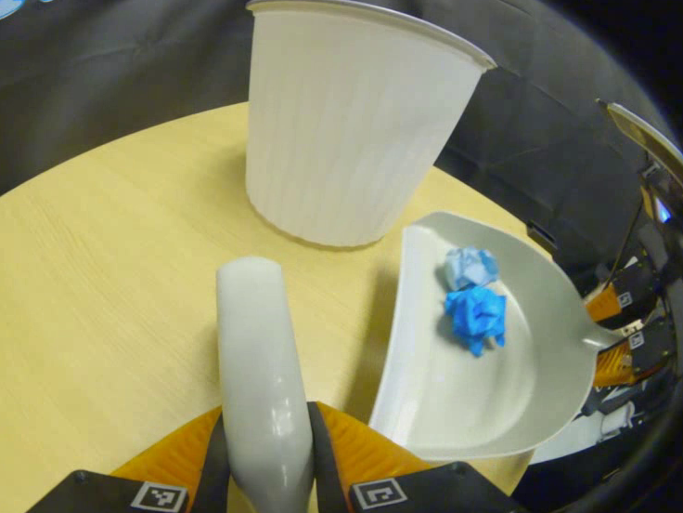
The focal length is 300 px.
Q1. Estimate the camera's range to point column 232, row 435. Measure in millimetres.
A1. 90

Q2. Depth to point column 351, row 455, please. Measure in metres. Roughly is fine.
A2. 0.08

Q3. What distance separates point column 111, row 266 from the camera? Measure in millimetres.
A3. 174

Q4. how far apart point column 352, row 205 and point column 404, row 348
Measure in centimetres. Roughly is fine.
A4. 13

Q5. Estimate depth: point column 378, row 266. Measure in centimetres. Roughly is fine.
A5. 27

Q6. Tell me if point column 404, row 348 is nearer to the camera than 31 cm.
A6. Yep

